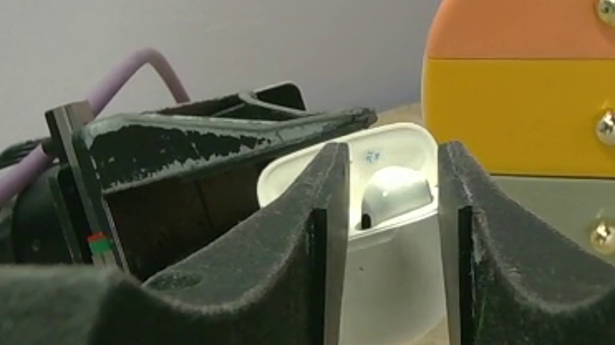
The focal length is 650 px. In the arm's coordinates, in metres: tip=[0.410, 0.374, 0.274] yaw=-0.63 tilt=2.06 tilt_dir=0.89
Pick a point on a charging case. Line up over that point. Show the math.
Charging case: at (393, 282)
Where the gripper would land: (395, 166)
Error right in the image ~ -0.002 m
Error up in the image ~ -0.016 m
Image right, in the arm's axes = (cos(yaw), sin(yaw)) = (cos(-0.63), sin(-0.63)) = (0.808, -0.589)
Image up, in the arm's axes = (-sin(yaw), cos(yaw)) = (0.589, 0.808)
Move = error right * image right + error up * image up = -0.002 * (0.808, -0.589) + (-0.016) * (0.589, 0.808) = (-0.011, -0.012) m
New position = tip + move = (0.410, 0.374) + (-0.011, -0.012) = (0.399, 0.362) m
Distance to move = sqrt((-0.011)**2 + (-0.012)**2) = 0.016 m
Lined up before the move (within 0.02 m)? 0.016 < 0.02, so yes
